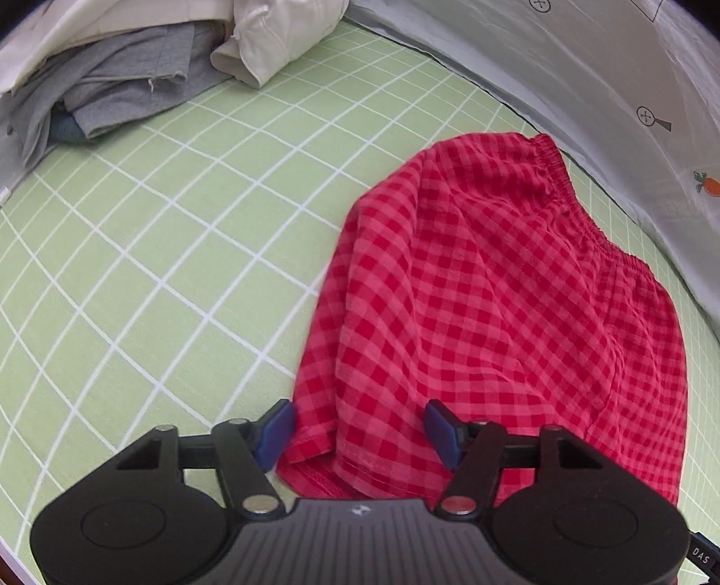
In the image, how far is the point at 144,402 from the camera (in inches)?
5.77

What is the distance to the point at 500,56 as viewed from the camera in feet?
0.974

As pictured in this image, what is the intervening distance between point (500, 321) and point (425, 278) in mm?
50

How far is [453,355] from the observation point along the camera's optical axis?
0.178 metres

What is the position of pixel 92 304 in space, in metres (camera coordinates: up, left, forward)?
(0.013, 0.158, 0.153)

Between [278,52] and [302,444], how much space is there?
0.297 metres

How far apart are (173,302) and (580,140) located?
488mm

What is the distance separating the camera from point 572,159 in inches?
13.02

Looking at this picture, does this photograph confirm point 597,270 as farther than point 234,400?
Yes

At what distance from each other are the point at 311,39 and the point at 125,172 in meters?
0.212

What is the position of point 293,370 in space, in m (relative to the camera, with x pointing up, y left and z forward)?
(-0.023, 0.034, 0.172)

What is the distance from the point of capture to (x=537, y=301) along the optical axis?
196 millimetres

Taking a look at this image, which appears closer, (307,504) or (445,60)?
(307,504)

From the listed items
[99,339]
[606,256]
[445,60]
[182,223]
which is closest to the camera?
[99,339]

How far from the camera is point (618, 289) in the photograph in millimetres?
226

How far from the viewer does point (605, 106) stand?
26.0 centimetres

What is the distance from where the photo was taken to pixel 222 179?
0.200m

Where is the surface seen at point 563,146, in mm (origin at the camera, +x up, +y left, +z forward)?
(233, -265, 328)

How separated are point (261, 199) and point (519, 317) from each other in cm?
18.2

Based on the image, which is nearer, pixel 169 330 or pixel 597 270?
pixel 169 330

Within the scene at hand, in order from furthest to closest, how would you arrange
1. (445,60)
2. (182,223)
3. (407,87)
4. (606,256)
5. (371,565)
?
(445,60)
(407,87)
(606,256)
(182,223)
(371,565)

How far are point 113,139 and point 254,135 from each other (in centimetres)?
12.9

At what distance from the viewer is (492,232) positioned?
20.3cm
